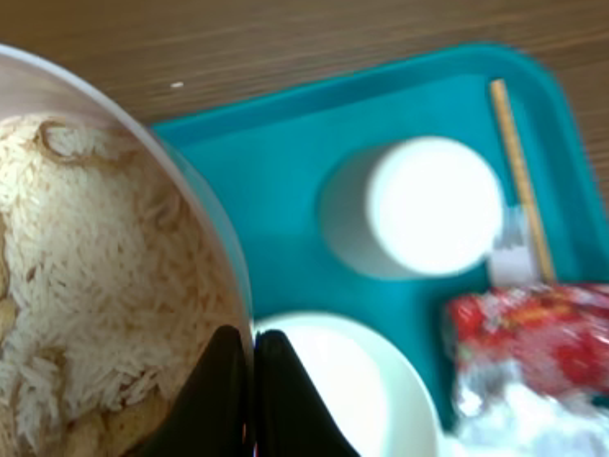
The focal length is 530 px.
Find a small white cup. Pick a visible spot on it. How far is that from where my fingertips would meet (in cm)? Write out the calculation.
Where the fingertips would meet: at (245, 352), depth ≈ 9.5 cm
Small white cup: at (410, 205), depth ≈ 21.5 cm
Forward = object depth - fingertip depth = 21.5 - 9.5 = 12.0 cm
Right of the fingertips ≈ 6.5 cm
Down from the fingertips ≈ -1.7 cm
Straight-line distance = sqrt(forward^2 + right^2 + down^2) = sqrt(12.0^2 + 6.5^2 + (-1.7)^2) = 13.8 cm
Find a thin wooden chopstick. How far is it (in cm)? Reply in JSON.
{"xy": [498, 89], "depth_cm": 30.3}
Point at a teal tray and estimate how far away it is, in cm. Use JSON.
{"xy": [266, 144], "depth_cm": 30.7}
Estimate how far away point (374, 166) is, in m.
0.22
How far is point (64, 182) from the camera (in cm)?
13.3
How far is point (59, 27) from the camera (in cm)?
31.8
